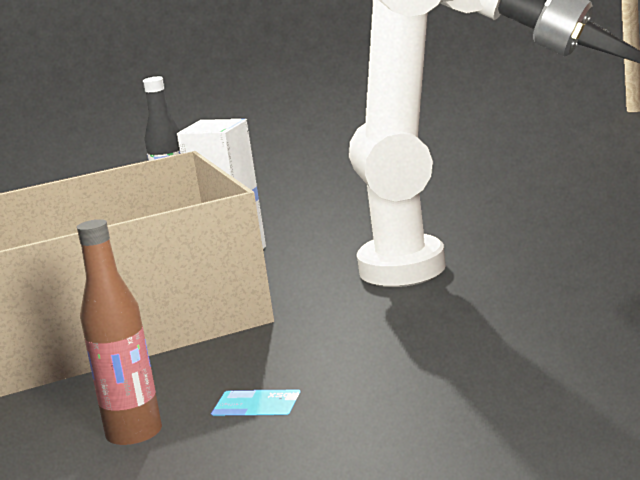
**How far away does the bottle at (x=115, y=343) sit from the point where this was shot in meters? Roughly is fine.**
About 1.2 metres

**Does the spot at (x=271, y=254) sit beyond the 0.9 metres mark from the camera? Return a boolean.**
True

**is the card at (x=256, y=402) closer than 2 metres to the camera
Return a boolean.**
True

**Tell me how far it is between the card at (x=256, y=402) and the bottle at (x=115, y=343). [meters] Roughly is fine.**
About 0.2 metres

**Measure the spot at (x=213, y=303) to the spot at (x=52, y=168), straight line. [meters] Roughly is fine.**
About 1.0 metres

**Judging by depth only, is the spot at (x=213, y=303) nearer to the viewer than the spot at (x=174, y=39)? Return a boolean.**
True

